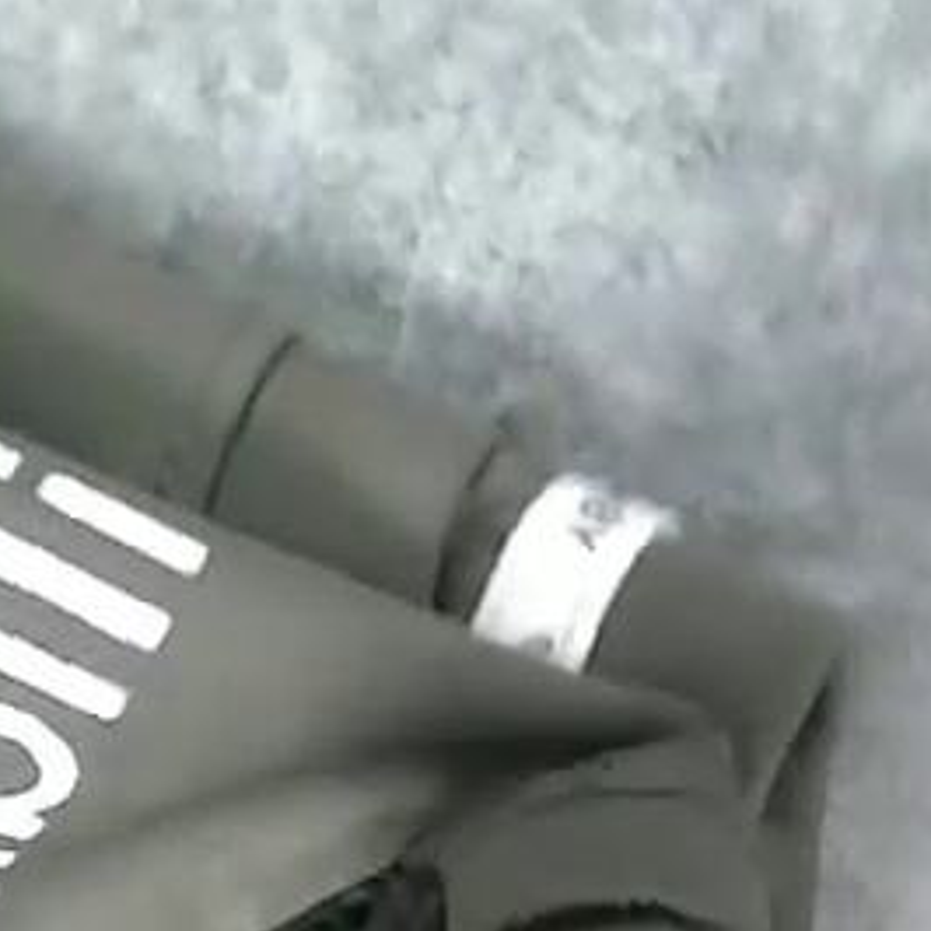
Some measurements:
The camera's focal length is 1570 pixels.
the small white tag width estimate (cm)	1.0
